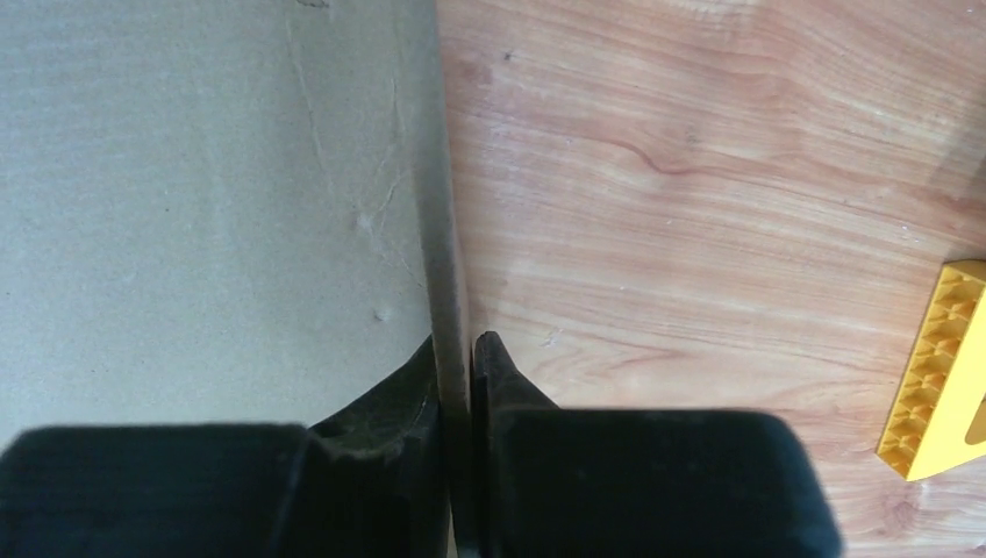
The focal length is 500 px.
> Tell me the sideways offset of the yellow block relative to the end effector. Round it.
right 18 centimetres
